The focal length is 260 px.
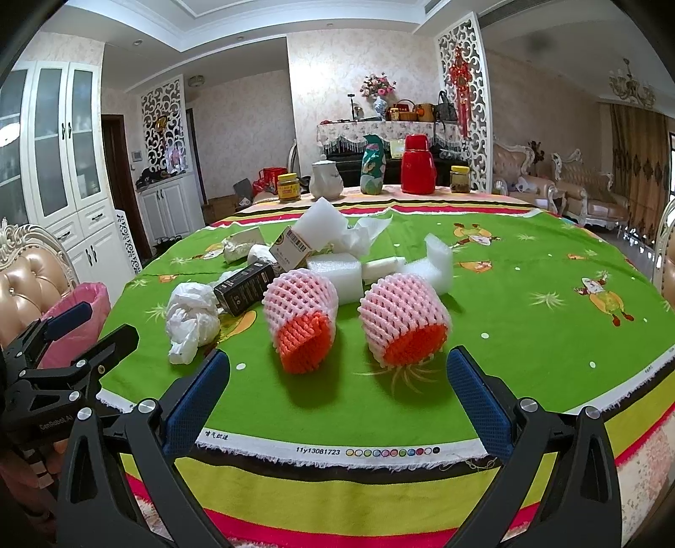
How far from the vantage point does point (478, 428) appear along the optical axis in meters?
0.075

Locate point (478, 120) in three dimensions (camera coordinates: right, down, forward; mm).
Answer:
(1371, -1565, 1955)

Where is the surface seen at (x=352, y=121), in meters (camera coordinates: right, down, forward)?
(0.125, -1.592, 2.282)

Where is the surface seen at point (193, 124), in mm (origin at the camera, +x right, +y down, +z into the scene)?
(-2460, -2590, 3285)

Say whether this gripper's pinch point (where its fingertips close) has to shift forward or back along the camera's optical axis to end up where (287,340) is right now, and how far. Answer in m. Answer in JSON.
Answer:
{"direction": "forward", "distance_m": 0.089}

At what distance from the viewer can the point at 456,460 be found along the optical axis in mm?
143

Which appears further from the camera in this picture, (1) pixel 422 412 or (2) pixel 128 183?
(2) pixel 128 183

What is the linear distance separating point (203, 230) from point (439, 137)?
2.607 metres

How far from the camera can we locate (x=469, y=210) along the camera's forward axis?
698 mm

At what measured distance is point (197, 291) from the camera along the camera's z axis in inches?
11.34

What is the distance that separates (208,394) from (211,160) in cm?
457.8

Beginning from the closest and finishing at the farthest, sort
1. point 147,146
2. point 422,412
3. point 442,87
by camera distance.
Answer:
point 422,412
point 442,87
point 147,146

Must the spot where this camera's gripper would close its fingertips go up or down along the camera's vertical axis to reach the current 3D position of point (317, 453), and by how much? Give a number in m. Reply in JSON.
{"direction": "down", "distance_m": 0.094}

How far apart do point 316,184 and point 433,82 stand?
274.1 cm

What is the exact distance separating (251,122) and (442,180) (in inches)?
117.70

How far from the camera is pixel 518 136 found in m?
2.571

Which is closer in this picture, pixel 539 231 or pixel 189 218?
pixel 539 231

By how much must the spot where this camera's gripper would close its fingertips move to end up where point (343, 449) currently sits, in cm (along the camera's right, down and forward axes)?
(0.2, 9.1, 3.5)

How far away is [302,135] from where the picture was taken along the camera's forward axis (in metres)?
2.582

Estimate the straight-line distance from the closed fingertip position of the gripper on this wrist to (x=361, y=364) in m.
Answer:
0.129

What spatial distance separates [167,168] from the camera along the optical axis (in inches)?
109.34

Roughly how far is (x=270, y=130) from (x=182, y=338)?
410.2cm

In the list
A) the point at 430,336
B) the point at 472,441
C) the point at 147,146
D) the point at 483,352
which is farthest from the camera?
the point at 147,146

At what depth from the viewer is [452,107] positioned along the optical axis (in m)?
2.232

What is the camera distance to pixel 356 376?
23.3 cm

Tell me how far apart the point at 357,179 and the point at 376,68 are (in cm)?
150.1
